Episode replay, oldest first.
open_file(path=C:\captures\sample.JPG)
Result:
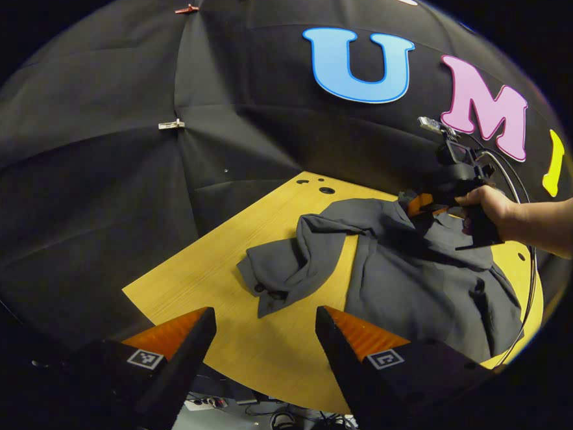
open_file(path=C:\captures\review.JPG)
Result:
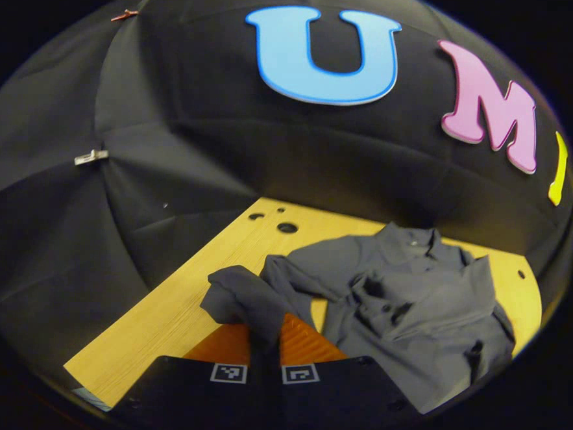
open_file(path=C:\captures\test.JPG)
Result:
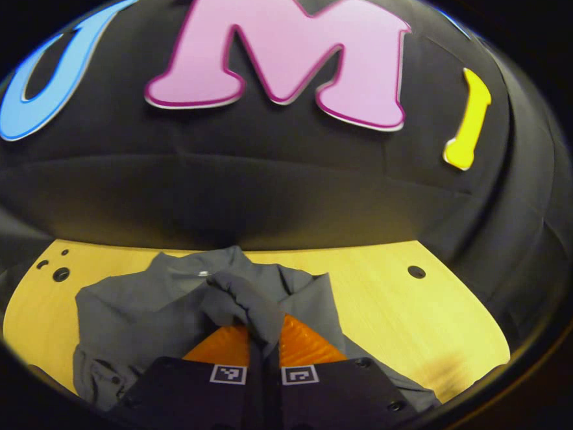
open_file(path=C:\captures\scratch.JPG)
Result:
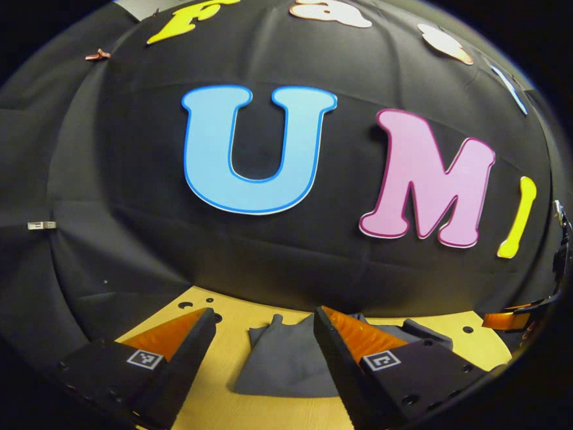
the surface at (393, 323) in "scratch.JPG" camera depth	51.2 centimetres
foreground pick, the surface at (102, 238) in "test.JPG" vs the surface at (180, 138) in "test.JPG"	the surface at (180, 138) in "test.JPG"
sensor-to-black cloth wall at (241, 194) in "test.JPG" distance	31.1 centimetres
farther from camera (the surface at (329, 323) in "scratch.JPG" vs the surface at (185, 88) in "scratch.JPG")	the surface at (185, 88) in "scratch.JPG"
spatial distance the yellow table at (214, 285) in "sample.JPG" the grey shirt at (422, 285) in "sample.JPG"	37.0 centimetres
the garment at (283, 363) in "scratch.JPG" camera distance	35.0 centimetres
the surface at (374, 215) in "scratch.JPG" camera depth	41.5 centimetres
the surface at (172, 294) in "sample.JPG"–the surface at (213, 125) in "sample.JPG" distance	65.6 centimetres
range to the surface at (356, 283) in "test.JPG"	39.1 centimetres
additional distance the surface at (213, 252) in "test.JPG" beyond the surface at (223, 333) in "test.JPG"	29.9 centimetres
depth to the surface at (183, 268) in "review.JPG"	35.8 centimetres
